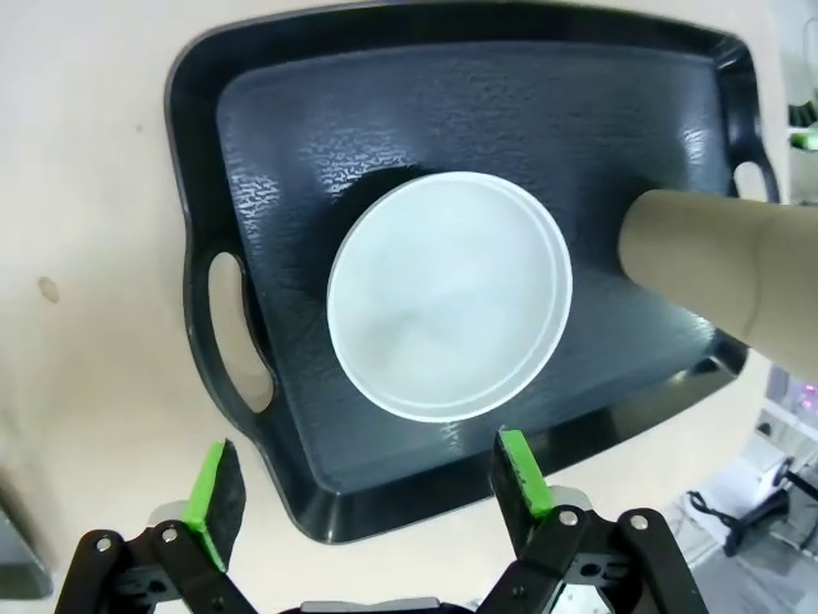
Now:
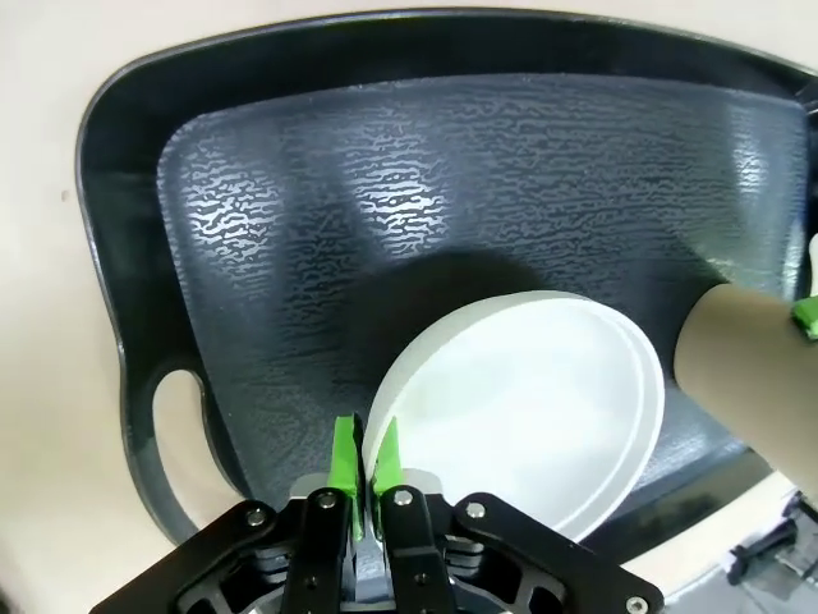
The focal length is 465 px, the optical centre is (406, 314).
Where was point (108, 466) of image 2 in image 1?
[155, 353]
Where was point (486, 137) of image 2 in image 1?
[447, 84]
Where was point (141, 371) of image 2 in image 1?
[202, 246]
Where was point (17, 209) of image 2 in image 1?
[98, 140]
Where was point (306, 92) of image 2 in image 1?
[320, 56]
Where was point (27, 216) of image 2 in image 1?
[107, 145]
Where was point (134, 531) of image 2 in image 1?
[171, 420]
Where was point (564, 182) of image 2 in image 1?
[506, 115]
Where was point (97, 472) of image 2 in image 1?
[145, 361]
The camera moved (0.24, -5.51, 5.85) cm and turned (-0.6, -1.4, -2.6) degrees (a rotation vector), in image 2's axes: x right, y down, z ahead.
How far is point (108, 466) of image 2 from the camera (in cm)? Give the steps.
Match in image 1: (155, 353)
Lens distortion: too large to triangulate
Depth by eye ≈ 17.0 cm
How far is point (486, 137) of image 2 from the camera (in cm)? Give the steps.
Match in image 1: (447, 84)
Lens distortion: too large to triangulate
Depth by eye ≈ 15.8 cm
